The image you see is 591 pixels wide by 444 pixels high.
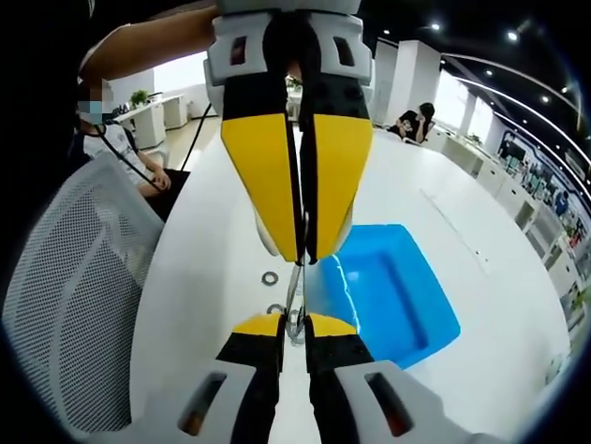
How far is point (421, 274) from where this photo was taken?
19.8cm

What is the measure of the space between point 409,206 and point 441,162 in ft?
2.032

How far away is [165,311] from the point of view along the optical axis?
17.1cm

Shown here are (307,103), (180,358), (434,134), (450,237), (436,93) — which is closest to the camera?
(307,103)

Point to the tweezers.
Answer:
(296,282)

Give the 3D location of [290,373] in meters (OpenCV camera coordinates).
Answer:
(-0.005, 0.141, 0.146)

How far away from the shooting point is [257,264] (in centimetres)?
23.9

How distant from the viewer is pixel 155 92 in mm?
2953

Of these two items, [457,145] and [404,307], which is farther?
[457,145]

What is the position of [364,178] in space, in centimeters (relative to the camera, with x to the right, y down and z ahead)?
(16.5, -10.5, 44.6)

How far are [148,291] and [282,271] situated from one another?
6.91 inches

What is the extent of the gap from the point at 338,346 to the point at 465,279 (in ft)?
1.061

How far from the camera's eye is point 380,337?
0.571ft

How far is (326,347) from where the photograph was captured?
71 mm

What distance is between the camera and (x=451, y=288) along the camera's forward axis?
226mm

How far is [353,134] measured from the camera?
0.059 metres

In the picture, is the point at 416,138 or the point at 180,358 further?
the point at 416,138

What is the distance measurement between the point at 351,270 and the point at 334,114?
0.714 feet
